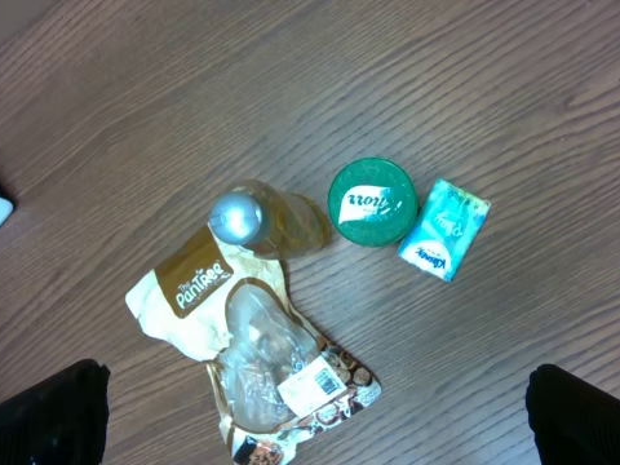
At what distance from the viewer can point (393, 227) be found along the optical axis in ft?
0.97

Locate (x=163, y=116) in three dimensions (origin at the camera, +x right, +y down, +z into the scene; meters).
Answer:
(-0.150, -0.119, 0.435)

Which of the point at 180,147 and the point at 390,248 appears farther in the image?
the point at 180,147

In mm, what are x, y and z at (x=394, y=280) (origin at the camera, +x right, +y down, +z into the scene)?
(78, 44, 380)

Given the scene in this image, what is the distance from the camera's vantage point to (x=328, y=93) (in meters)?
0.40

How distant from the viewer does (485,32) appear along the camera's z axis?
14.34 inches

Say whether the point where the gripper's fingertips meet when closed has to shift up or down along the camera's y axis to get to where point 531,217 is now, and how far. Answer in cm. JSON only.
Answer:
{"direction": "up", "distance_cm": 4.7}

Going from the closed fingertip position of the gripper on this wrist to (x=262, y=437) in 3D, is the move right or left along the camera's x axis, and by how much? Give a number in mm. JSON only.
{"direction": "left", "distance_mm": 46}

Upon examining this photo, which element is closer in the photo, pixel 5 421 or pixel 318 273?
pixel 5 421

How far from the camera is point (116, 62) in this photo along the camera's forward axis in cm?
44.7

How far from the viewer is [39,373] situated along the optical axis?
1.528 ft

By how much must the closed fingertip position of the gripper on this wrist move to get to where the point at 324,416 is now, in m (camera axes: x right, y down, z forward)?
(0.010, 0.128, 0.274)

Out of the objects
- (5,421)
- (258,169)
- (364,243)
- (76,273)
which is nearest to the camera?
(5,421)

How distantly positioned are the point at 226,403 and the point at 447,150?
0.31 m

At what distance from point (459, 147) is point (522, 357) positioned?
0.629 ft

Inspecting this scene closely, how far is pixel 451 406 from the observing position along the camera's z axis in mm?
369

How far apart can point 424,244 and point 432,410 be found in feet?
0.50

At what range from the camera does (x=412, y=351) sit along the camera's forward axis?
37.7 centimetres

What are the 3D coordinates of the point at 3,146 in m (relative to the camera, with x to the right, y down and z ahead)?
(-0.342, -0.096, 0.479)

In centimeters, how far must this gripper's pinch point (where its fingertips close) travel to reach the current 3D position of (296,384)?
28.5

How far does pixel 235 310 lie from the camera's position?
0.38 meters

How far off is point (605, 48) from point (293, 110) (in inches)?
10.89

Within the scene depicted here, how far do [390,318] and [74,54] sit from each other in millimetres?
432

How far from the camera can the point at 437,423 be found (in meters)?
0.37

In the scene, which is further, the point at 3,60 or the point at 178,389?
the point at 3,60

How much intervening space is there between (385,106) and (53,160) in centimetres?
35.9

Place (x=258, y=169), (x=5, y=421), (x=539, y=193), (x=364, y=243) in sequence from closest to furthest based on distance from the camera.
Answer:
1. (x=5, y=421)
2. (x=364, y=243)
3. (x=539, y=193)
4. (x=258, y=169)
